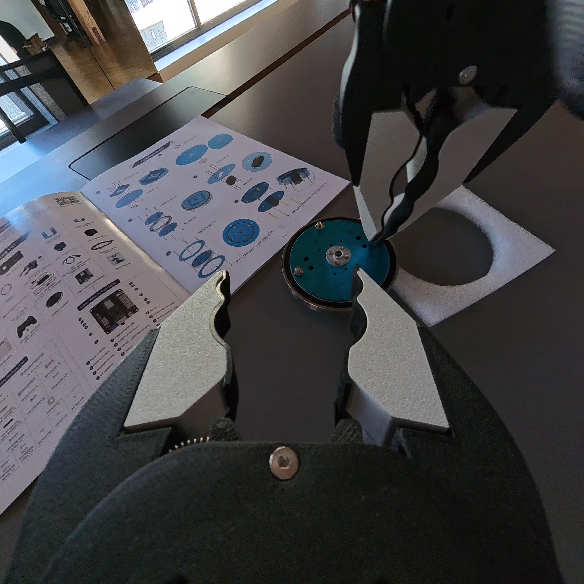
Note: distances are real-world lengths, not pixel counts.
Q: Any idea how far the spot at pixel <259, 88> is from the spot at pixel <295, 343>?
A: about 446 mm
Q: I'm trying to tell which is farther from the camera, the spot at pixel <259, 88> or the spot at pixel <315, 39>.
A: the spot at pixel <315, 39>
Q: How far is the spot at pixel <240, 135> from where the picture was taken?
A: about 351 mm
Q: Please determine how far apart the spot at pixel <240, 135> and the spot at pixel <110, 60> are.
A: about 2867 mm
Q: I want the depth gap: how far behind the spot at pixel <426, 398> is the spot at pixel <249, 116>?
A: about 308 mm
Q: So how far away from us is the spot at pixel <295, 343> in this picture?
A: about 198 mm
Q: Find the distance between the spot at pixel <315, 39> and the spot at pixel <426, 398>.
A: about 674 mm
